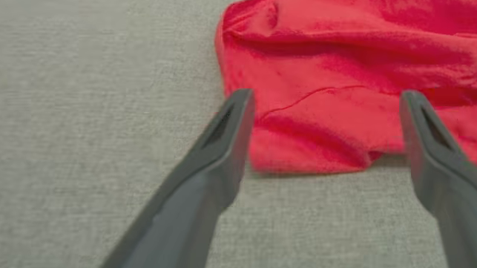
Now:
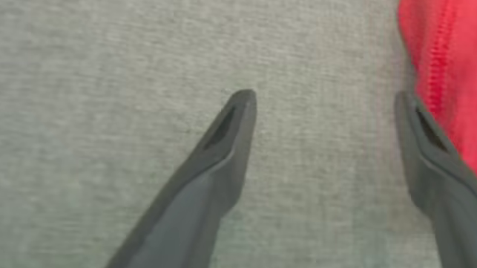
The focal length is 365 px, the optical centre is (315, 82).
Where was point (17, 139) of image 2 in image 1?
out of view
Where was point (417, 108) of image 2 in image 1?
moved
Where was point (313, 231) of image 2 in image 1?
out of view
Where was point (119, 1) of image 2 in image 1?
out of view
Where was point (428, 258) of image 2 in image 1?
out of view
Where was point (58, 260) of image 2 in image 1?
out of view
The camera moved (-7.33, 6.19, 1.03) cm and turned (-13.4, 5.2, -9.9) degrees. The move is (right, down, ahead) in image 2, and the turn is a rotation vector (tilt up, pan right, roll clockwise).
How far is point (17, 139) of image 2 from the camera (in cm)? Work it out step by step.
Same point in image 1: out of view, so can't triangulate
Estimated depth ≈ 9.6 cm
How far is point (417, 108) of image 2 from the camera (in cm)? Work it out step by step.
Same point in image 1: it moved, so can't triangulate
Estimated depth ≈ 9.7 cm
